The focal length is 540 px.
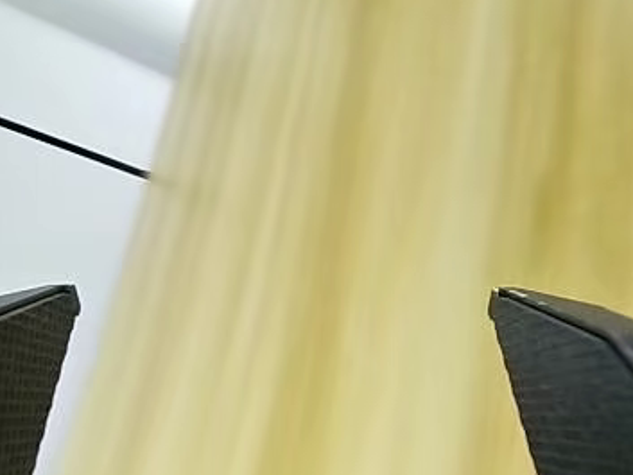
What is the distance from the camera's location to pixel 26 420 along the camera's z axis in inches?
3.14

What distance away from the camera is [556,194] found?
0.732 feet

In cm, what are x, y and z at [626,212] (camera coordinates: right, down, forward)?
(11.2, -0.9, 20.1)

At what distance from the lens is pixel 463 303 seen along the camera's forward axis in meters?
0.240

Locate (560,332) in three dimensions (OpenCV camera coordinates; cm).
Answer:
(3.5, 1.4, 7.8)

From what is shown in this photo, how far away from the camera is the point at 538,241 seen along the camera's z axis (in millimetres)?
221

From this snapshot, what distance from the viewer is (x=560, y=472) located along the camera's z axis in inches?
3.00

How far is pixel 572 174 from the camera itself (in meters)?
0.221

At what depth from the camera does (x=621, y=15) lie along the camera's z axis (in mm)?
233

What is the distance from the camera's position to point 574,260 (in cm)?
20.7

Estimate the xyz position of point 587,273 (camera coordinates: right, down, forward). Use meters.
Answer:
(0.099, 0.013, 0.202)

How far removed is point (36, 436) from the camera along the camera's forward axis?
0.083 meters
